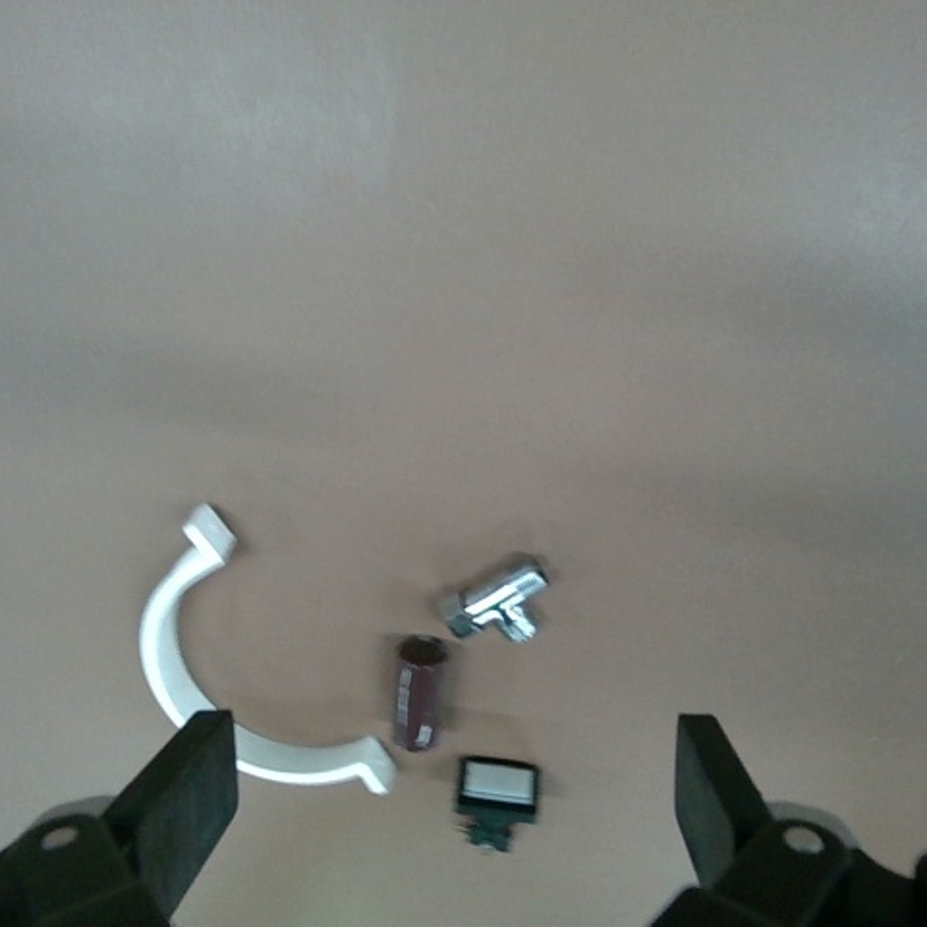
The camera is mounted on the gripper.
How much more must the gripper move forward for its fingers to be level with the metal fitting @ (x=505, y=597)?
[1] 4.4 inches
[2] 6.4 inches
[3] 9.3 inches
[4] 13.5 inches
[3]
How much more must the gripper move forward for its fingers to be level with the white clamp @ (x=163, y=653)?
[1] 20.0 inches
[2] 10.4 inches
[2]
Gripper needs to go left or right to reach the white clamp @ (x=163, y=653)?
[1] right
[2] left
[2]
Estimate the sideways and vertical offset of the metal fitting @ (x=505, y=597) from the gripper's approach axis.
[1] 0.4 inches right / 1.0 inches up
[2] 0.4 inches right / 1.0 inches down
[2]
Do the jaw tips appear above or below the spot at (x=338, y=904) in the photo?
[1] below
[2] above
[2]
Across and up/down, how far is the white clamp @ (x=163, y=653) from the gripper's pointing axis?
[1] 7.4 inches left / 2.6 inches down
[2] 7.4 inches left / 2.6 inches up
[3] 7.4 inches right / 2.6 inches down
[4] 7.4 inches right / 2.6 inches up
[1]
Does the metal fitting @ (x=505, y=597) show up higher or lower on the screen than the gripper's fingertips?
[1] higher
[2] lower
[1]
